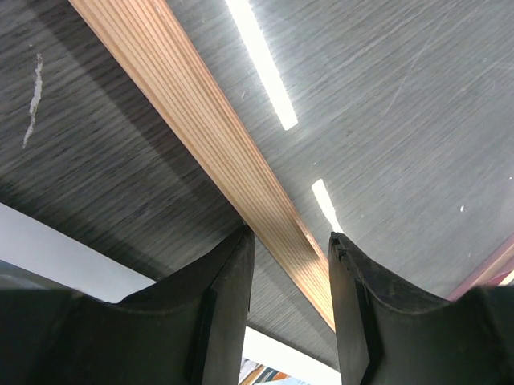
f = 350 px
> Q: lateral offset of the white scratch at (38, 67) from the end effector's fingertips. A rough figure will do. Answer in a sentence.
The lateral move that lines the hand up with the white scratch at (38, 67) is 0.07 m left.
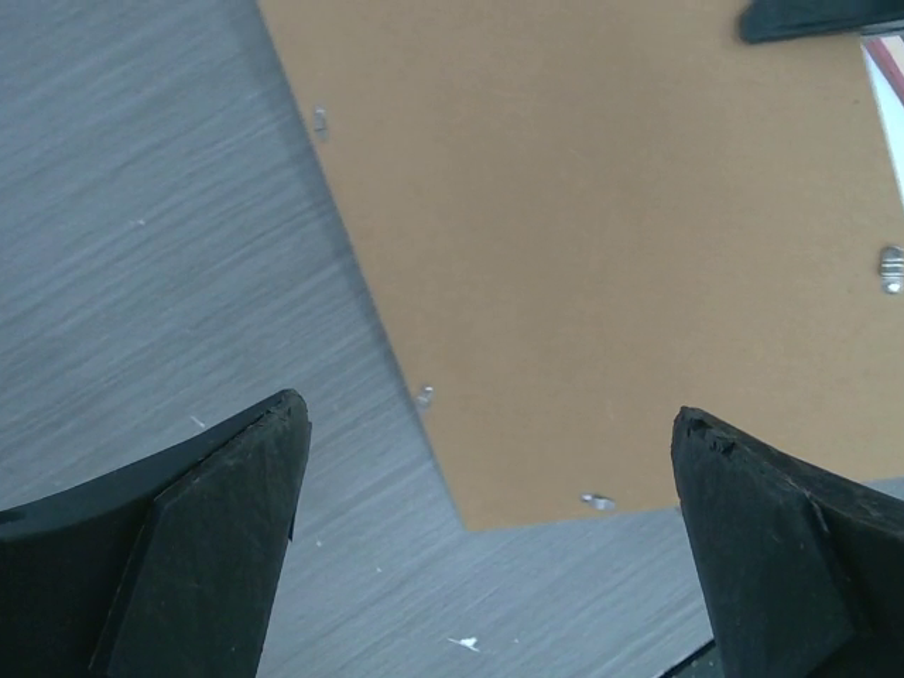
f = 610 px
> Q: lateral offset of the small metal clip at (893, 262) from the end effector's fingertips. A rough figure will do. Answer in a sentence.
The lateral move that lines the hand up with the small metal clip at (893, 262) is 0.19 m right.
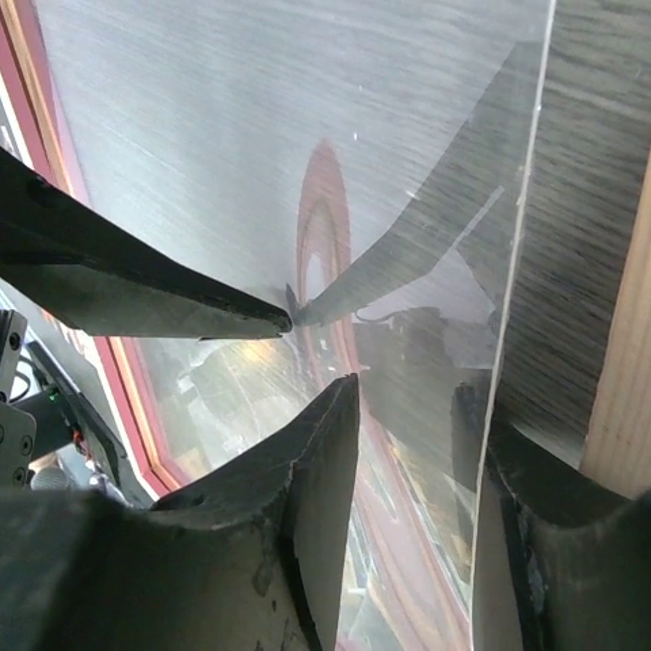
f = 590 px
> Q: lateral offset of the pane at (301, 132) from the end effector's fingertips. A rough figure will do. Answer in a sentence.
The lateral move that lines the hand up with the pane at (301, 132) is 0.03 m left.
